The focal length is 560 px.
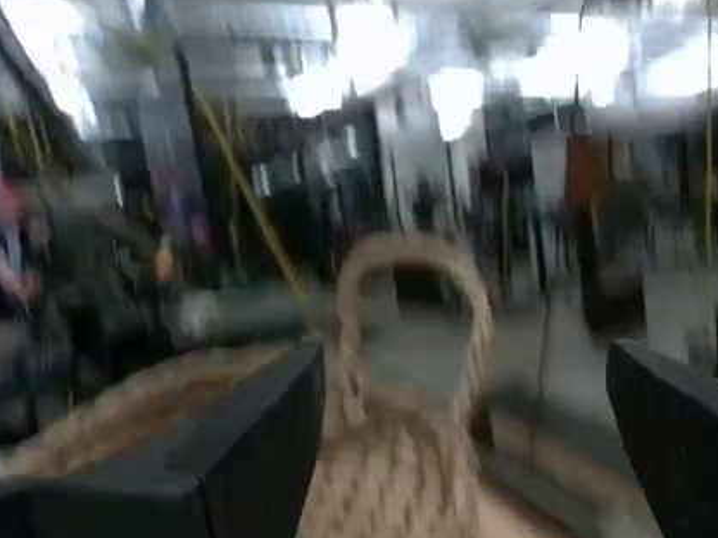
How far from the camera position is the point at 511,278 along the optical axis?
173.94 inches

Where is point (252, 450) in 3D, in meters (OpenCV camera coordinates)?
(-0.013, 0.023, 0.073)

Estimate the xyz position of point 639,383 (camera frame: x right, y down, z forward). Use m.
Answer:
(0.047, 0.019, 0.089)

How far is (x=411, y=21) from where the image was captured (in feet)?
13.85

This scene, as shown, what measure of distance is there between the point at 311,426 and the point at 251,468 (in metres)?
0.02

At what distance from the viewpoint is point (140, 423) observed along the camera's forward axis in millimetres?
410

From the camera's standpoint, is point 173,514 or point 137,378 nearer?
point 173,514

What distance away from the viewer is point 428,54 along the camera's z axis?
4243 millimetres

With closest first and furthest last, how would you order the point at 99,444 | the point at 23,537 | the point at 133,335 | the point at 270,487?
the point at 23,537, the point at 270,487, the point at 99,444, the point at 133,335

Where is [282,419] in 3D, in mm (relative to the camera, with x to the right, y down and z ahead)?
(-11, 21, 82)

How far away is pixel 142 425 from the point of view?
1.349ft

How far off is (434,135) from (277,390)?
14.472 ft

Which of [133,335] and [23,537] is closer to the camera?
[23,537]

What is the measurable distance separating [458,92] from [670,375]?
4459mm

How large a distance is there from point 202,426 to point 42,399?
0.55 m

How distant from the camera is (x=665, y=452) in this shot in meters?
0.08

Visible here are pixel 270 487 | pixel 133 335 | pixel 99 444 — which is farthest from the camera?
pixel 133 335

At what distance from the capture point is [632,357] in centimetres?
9.3

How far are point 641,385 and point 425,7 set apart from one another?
459.2 centimetres

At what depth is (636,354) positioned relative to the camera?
0.09 metres

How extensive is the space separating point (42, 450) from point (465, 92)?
168.55 inches

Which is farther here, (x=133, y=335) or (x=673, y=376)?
(x=133, y=335)

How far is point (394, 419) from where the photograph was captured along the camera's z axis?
1.322 feet
